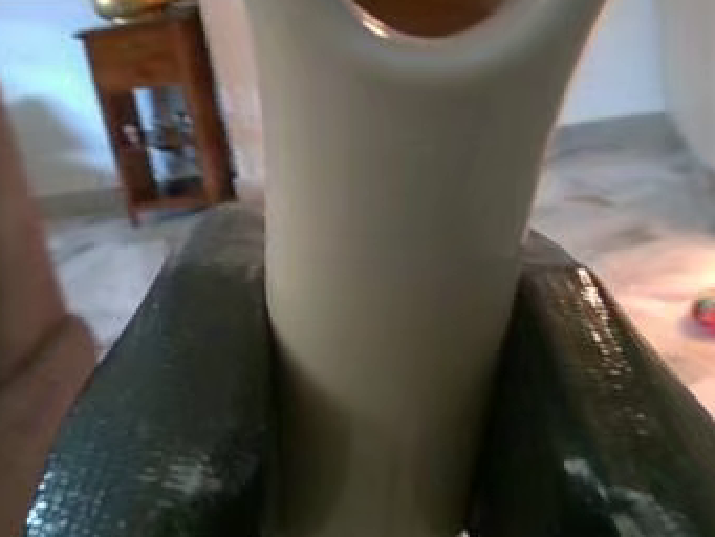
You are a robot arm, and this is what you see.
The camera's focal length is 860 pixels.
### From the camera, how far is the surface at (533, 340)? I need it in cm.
Roughly 7.2cm.

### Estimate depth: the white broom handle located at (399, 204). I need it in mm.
Somewhere near 59mm.

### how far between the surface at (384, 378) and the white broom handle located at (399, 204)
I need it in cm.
The distance is about 1.6cm.

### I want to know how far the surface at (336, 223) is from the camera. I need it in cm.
Estimated at 6.1cm.

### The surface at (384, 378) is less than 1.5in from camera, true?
No

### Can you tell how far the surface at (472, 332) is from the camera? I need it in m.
About 0.067m.

